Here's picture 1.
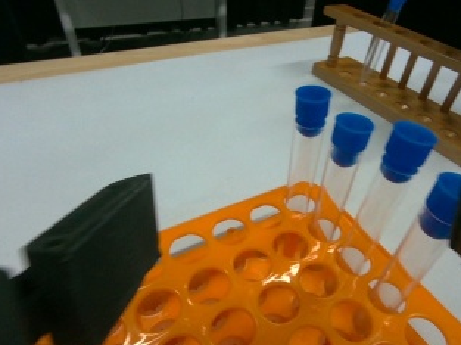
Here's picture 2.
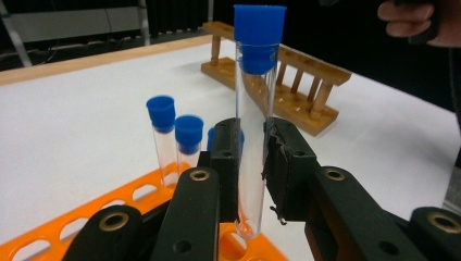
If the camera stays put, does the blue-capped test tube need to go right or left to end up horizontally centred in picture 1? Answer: Left.
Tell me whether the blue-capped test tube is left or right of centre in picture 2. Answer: Left.
